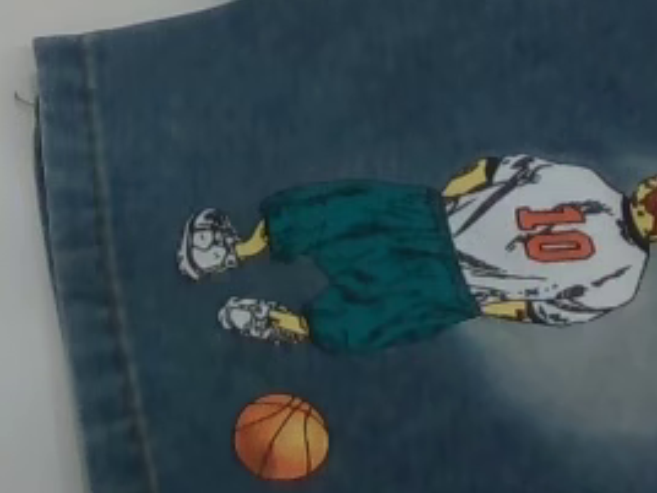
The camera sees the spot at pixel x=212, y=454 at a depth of 0.444 m.
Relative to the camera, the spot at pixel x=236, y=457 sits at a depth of 0.443 m.
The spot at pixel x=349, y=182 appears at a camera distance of 0.500 m.
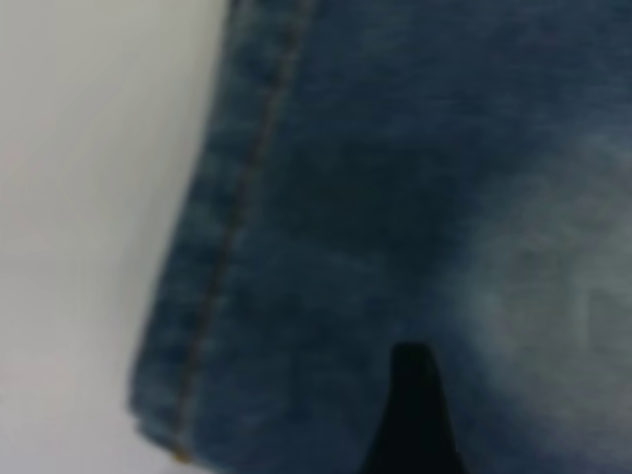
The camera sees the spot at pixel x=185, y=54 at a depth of 0.213 m.
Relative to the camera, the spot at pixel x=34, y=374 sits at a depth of 0.221 m.
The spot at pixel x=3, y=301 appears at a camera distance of 0.226 m.
